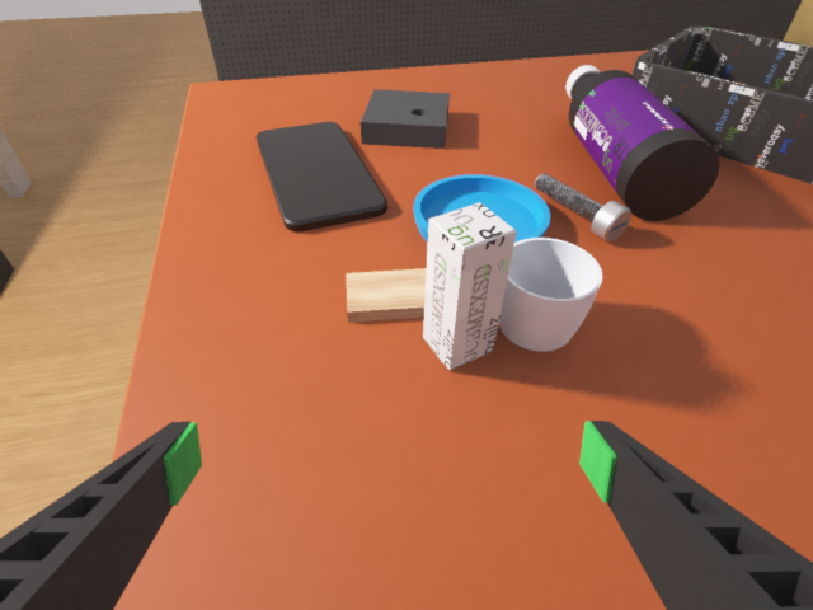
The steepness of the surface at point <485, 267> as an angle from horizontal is 90°.
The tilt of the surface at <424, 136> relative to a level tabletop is 90°.
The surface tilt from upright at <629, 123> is 49°.
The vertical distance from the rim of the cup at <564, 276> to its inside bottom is 0.034 m.
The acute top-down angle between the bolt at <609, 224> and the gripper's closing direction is 56°.
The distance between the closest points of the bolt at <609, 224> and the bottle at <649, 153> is 0.009 m.
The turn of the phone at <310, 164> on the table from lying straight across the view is 70°.
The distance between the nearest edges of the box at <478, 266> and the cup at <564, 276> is 0.008 m.
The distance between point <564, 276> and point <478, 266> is 0.079 m.
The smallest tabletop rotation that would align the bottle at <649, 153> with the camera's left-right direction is 87°.
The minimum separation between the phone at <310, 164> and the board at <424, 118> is 0.011 m.
